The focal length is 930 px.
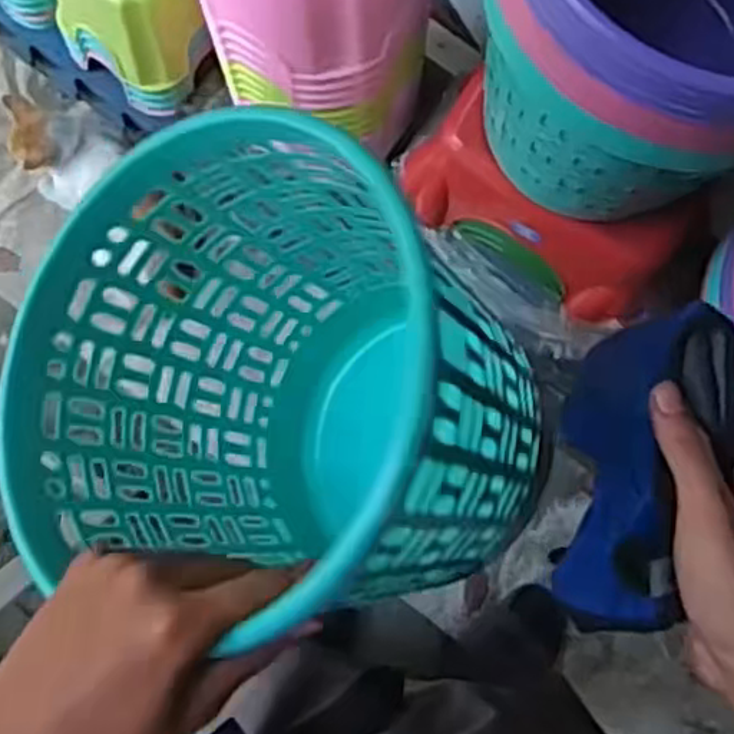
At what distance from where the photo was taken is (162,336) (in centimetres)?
56.9

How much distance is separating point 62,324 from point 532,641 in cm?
112.0

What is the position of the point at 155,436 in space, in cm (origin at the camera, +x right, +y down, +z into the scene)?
(-13.0, 4.2, 56.6)

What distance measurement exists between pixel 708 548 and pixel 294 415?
1.042 ft

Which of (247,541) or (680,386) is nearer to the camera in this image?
(680,386)

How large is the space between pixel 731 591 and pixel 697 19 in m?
0.483

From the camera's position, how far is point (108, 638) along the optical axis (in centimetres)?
37.6

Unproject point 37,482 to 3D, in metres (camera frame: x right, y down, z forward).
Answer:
(-0.175, 0.061, 0.491)

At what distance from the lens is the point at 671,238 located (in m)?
0.841

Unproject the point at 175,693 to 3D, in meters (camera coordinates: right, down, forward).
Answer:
(-0.077, 0.131, 0.374)

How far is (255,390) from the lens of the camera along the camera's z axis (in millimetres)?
636

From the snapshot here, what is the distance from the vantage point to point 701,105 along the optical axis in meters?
0.524

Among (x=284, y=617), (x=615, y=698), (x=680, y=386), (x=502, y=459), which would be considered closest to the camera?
(x=284, y=617)

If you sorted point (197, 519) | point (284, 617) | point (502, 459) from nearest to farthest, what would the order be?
point (284, 617) < point (502, 459) < point (197, 519)

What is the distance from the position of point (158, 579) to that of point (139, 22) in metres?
0.761

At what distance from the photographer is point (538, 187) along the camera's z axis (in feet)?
2.384

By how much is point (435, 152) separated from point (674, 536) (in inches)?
20.43

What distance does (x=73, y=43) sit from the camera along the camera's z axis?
1.078 metres

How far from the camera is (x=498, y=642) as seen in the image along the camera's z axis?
1457 millimetres

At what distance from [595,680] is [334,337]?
3.302ft

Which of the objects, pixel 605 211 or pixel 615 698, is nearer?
pixel 605 211

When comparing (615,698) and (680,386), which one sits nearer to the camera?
(680,386)

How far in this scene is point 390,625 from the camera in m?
1.472
